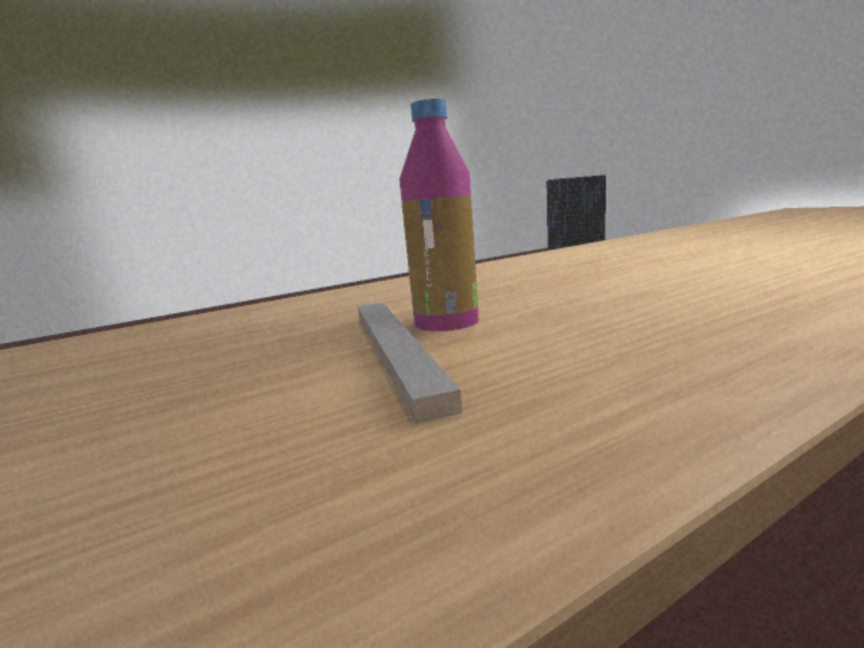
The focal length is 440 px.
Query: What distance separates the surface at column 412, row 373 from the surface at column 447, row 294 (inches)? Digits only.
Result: 5.1
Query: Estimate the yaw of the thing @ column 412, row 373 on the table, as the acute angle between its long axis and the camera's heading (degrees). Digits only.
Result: 15
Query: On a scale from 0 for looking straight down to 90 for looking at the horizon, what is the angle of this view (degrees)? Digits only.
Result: 74
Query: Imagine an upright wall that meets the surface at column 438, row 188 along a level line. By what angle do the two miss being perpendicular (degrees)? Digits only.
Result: 90
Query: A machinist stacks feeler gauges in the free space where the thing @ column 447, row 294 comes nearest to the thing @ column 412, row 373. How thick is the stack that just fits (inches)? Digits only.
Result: 0.7
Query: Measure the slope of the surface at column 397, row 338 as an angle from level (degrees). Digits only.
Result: 0
